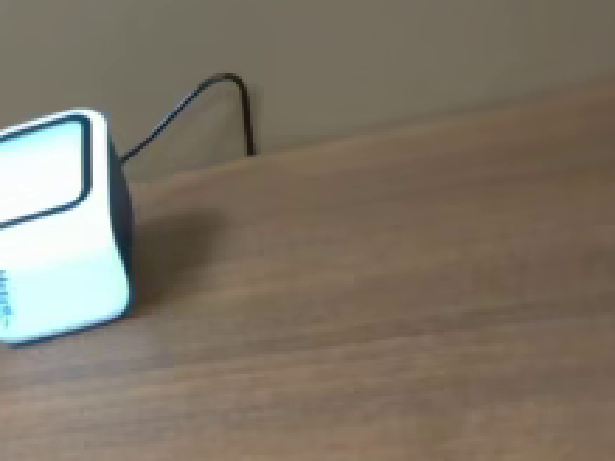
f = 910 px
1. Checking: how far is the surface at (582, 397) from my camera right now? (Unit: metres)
As far as I can tell, the surface at (582, 397) is 0.372 m from the camera.
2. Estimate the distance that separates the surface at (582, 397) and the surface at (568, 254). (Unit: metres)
Straight-line distance, the surface at (582, 397) to the surface at (568, 254): 0.100 m.
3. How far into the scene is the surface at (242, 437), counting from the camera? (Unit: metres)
The surface at (242, 437) lies at roughly 0.394 m from the camera.
